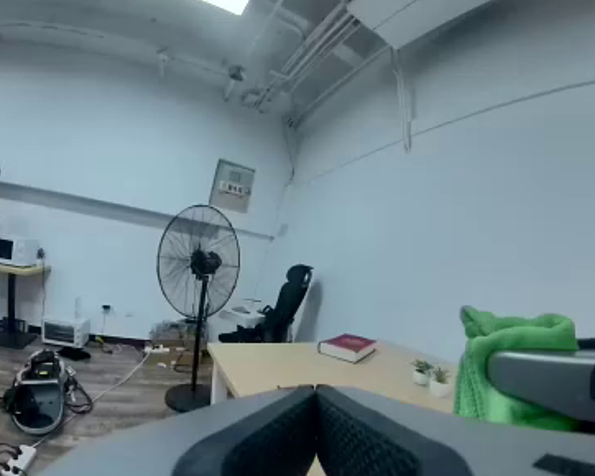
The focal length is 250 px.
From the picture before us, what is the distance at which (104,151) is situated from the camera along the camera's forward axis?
2151mm

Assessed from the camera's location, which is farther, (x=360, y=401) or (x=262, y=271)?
(x=262, y=271)

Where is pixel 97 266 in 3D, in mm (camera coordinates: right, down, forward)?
(-2048, 256, 2170)

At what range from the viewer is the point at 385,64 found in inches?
76.65

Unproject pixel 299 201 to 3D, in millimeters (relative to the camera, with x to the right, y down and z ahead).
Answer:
(26, -415, 2772)

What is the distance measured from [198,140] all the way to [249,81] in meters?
0.87

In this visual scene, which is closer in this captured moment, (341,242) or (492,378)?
(492,378)

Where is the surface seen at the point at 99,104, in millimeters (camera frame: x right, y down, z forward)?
(-2065, -1436, 2091)

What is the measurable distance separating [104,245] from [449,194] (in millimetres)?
3006

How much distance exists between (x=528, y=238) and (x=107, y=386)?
9.141 ft

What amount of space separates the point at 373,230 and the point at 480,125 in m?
0.96

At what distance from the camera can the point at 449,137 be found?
1.34m

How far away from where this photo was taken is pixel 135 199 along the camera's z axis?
2.31m

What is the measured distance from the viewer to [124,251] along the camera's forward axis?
231.2 cm

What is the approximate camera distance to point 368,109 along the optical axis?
204.0 cm

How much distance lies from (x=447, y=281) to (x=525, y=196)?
58.3 centimetres

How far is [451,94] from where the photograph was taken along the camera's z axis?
4.475 ft

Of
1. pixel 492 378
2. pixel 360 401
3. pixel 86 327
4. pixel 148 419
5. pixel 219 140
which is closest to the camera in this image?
pixel 360 401

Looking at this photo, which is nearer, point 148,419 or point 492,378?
point 492,378

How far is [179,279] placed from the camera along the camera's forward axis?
164.3 centimetres

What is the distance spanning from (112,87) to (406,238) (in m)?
3.19

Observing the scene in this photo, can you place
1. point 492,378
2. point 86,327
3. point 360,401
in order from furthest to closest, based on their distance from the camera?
point 86,327 > point 492,378 > point 360,401

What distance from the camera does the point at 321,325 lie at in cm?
201.0
